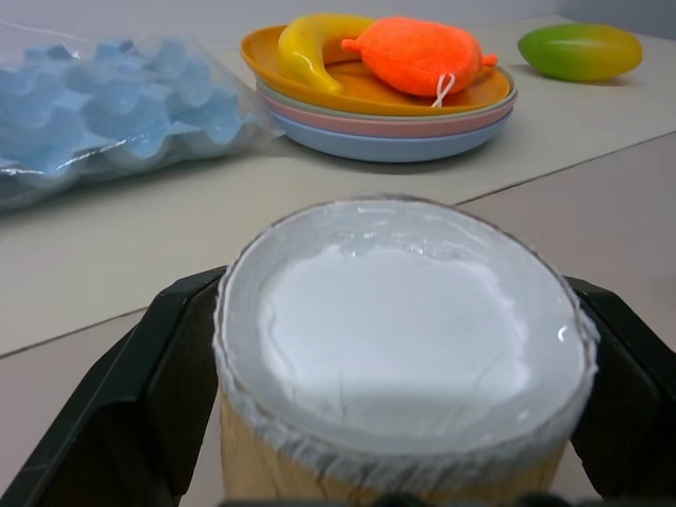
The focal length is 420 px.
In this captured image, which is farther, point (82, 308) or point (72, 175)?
point (72, 175)

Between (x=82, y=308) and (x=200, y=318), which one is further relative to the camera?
(x=82, y=308)

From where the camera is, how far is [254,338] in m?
0.062

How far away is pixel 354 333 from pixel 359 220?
0.024 m

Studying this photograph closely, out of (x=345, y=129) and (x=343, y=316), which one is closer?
(x=343, y=316)

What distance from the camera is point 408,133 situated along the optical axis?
0.255m

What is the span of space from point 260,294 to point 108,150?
214 millimetres

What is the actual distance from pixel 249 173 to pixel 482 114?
155 mm

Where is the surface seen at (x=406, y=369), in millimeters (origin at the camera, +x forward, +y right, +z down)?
(62, 10, 17)

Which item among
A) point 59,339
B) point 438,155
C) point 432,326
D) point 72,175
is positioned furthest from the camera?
point 438,155

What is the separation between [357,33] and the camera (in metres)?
0.338

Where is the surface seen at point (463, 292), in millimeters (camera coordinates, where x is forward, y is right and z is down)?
(71, 21, 6)

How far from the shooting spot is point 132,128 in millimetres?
262

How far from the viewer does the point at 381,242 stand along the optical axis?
0.254 feet

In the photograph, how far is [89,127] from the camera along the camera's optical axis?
0.250 metres

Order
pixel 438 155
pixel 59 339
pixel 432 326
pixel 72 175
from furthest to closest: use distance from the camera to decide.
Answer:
pixel 438 155, pixel 72 175, pixel 59 339, pixel 432 326

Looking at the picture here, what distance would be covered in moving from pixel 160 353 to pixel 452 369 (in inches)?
1.74

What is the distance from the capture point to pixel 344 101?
0.248 meters

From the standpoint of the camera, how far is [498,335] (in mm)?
65

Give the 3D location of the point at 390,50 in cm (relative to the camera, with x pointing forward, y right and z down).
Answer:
(28.9, 3.7, -14.3)

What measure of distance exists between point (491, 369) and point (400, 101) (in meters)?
0.267

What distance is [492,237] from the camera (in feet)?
0.251

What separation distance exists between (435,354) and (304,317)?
0.021 metres
